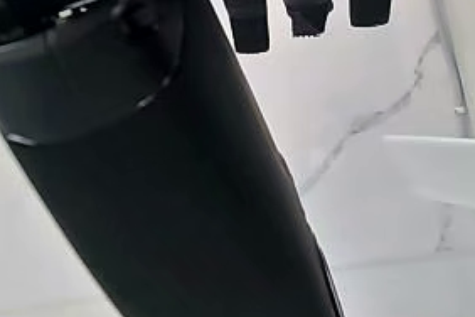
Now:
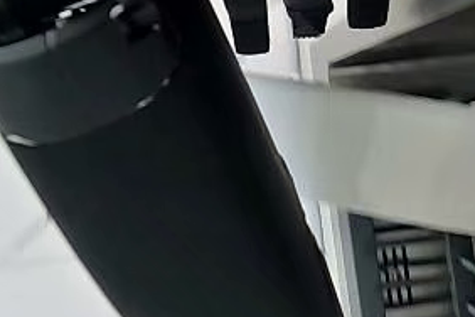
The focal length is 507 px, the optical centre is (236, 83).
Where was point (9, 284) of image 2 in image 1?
hidden
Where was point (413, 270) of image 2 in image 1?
out of view
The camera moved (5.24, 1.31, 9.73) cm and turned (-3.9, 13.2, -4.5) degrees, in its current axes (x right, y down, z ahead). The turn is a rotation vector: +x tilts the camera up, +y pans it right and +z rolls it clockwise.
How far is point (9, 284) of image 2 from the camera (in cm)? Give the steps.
Same point in image 1: hidden, so can't triangulate
Estimated depth: about 53.1 cm
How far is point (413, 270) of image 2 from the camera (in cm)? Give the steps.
Same point in image 1: out of view, so can't triangulate
Estimated depth: about 35.5 cm
